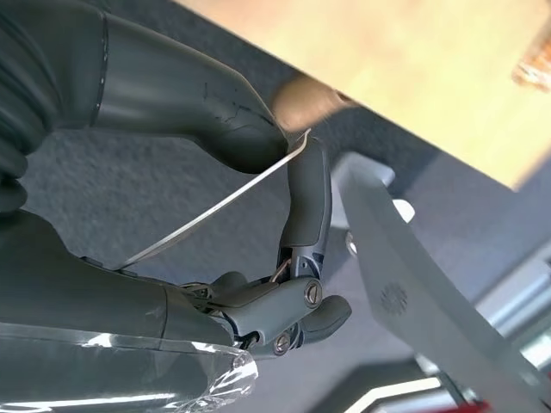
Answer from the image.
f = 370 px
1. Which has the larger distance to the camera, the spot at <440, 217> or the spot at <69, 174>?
The spot at <440, 217>
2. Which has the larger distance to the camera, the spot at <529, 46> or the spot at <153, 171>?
The spot at <153, 171>
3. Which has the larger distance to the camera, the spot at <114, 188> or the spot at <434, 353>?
The spot at <114, 188>
